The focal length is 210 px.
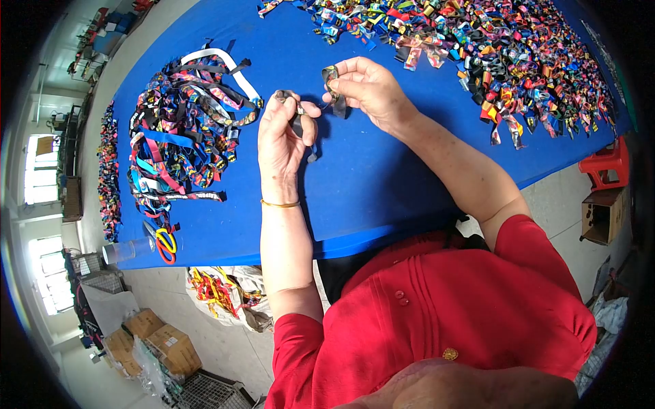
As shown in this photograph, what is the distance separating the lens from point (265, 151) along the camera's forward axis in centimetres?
28.2

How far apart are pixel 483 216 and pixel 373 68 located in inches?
11.18

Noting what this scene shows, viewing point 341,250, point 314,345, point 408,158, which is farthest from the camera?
point 341,250

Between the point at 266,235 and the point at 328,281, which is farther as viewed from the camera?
the point at 328,281

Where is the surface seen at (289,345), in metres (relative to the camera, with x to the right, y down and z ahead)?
(-0.050, 0.209, 0.243)

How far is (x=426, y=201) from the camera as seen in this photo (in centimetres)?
35.3

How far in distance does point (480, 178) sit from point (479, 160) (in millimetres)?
27

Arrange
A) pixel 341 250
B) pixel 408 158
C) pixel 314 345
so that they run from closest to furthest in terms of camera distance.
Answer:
pixel 314 345
pixel 408 158
pixel 341 250

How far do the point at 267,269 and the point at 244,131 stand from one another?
275 millimetres

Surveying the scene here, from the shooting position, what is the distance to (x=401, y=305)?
0.759 feet

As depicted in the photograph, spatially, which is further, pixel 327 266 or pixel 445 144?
pixel 327 266

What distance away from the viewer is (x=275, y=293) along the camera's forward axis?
341 millimetres

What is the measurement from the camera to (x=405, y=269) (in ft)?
0.865

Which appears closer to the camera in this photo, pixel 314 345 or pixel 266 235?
pixel 314 345

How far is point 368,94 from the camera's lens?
23.6cm

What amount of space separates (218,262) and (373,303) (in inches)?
15.34

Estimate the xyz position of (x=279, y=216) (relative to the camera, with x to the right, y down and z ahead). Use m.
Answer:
(-0.073, 0.028, 0.330)

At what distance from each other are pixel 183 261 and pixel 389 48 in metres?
0.732

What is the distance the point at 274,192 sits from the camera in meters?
0.320

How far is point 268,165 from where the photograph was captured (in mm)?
294

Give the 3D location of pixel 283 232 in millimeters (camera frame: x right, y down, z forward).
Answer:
(-68, 54, 336)

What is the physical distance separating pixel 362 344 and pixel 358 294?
76 millimetres

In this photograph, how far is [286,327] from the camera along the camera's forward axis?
277mm
